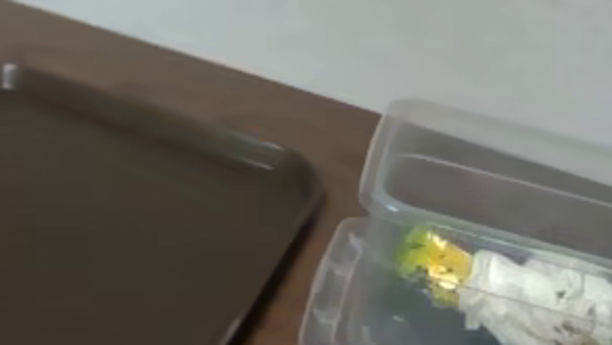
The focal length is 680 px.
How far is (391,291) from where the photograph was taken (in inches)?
14.91

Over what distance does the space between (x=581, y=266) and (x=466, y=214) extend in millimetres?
71

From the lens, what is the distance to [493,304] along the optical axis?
0.34 metres

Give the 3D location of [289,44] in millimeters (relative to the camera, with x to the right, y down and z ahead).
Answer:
(-14, -117, 632)

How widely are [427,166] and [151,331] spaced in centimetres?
17.4

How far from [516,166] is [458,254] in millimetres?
63

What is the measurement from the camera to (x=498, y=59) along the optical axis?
1.877 ft

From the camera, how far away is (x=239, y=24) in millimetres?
640

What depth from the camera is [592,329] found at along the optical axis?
0.34 metres

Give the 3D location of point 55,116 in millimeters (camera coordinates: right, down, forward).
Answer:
(-181, -41, 509)

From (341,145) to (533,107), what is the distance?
0.566ft

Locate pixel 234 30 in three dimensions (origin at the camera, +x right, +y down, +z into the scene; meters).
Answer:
(-0.064, -0.132, 0.644)

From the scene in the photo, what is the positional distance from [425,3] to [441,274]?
0.949 ft

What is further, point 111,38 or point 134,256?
point 111,38

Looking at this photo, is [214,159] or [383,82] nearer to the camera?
[214,159]

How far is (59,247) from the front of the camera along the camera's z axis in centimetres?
38.1

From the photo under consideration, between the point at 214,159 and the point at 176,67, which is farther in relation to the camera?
the point at 176,67

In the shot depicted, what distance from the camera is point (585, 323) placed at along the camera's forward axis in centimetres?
34.3

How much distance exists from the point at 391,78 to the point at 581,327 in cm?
32.3

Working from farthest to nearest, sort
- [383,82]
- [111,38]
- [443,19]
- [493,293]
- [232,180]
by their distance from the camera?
[111,38], [383,82], [443,19], [232,180], [493,293]

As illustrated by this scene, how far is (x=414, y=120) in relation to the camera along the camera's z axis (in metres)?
0.38

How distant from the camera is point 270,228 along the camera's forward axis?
43.0cm

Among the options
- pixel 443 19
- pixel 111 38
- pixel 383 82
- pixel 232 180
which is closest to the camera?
pixel 232 180
